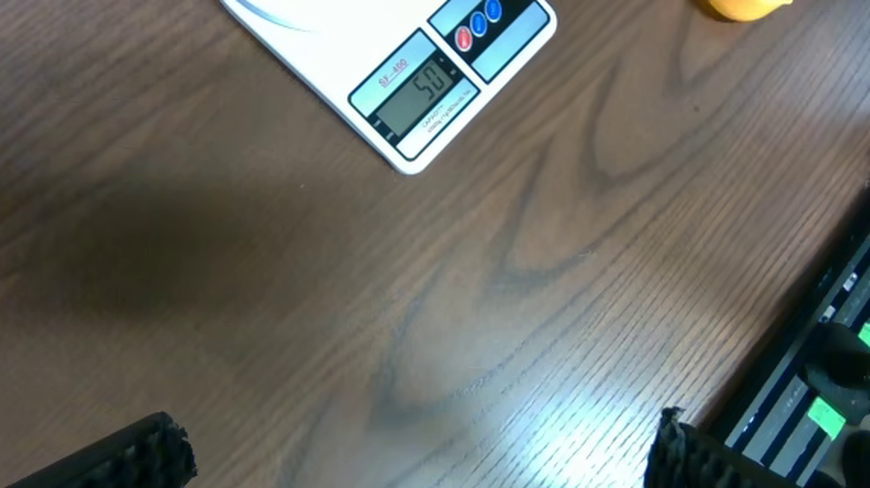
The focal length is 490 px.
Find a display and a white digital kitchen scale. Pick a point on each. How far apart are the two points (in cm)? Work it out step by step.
Display: at (422, 91), depth: about 30.6 cm
White digital kitchen scale: at (408, 61), depth: about 30.5 cm
Offset across the image: about 2.1 cm
Depth offset = 30.6 - 30.5 = 0.1 cm
Straight-line distance = sqrt(offset across the image^2 + depth offset^2) = sqrt(2.1^2 + 0.1^2) = 2.1 cm
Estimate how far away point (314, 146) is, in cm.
31.1
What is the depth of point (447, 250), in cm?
31.6
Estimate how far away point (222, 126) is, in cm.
30.5
